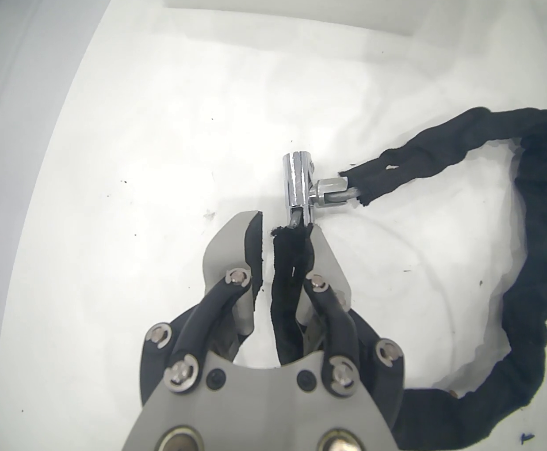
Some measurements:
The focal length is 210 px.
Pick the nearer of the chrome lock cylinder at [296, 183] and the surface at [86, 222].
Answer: chrome lock cylinder at [296, 183]
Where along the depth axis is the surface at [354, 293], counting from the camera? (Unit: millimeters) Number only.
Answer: 140
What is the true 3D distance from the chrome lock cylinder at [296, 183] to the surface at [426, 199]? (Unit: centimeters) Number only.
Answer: 8.4
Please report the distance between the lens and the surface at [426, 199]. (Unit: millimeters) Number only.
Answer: 136
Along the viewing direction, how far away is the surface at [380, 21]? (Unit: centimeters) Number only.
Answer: 13.5
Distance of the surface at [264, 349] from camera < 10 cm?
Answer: No.
